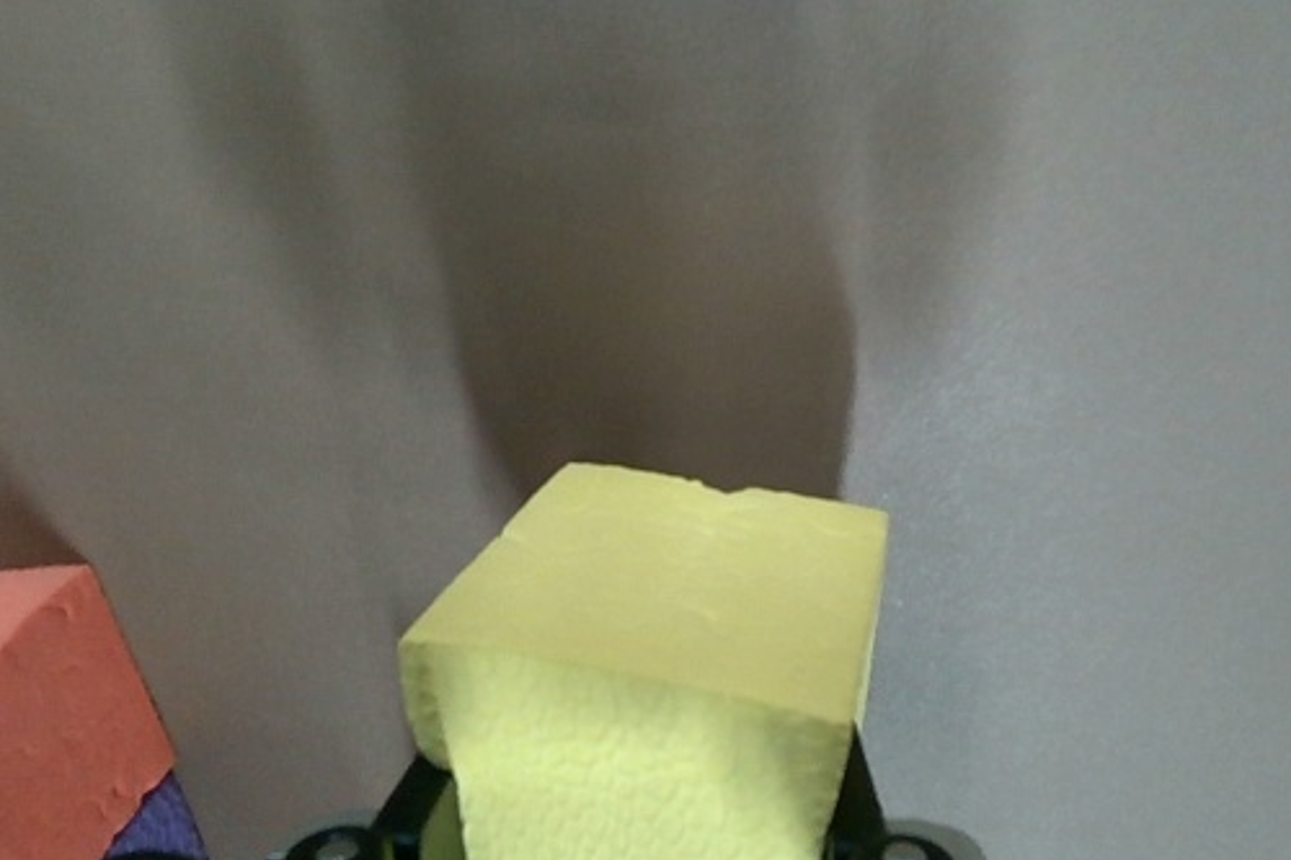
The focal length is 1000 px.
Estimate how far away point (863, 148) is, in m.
0.178
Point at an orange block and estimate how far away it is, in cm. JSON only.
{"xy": [21, 745], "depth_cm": 20.8}
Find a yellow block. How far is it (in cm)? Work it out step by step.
Location: (636, 683)
Opposite edges: (409, 714), (838, 781)
Size in the image = sqrt((838 - 409)^2 + (781 - 714)^2) = 434 px
Actual size: about 5.6 cm
Depth = focal length * actual size / size in the image = 1000 * 5.6 / 434 = 12.9 cm
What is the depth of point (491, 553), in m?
0.148
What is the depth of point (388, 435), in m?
0.210
